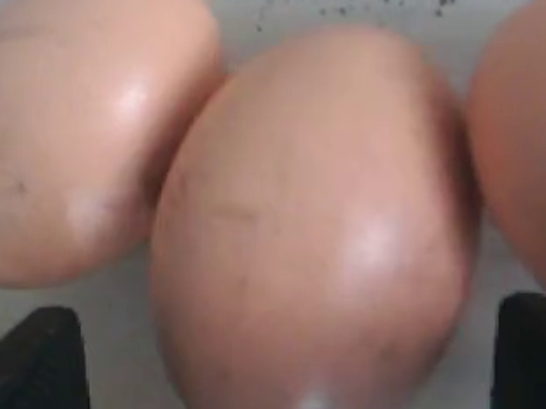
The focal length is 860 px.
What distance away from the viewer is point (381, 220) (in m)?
0.099

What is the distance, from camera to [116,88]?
11.6 centimetres

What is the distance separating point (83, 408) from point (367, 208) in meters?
0.049

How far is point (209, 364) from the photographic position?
104mm

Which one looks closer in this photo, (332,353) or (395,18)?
(332,353)

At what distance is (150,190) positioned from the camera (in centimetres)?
12.0

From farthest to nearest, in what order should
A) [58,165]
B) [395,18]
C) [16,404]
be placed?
[395,18] → [58,165] → [16,404]

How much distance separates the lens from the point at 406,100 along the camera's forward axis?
104 millimetres

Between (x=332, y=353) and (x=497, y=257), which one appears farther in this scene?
(x=497, y=257)

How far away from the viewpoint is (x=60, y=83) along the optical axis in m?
0.116

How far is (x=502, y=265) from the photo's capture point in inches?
5.27

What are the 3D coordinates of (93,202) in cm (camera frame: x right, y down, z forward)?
(-2.4, 0.0, 11.6)

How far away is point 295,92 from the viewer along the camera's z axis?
0.342ft

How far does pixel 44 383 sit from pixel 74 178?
0.027 metres

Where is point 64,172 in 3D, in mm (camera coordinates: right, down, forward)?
(-28, -4, 115)

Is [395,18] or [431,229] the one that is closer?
[431,229]

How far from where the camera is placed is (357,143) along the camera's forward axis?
3.94 inches

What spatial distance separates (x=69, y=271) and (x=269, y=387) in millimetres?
36

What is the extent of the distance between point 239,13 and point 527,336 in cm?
7.6

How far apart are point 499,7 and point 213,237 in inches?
2.49

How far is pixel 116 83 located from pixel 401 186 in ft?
0.138

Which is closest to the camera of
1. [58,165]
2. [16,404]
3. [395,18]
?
[16,404]

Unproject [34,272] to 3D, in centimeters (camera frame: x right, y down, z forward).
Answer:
(-3.3, 0.9, 12.1)
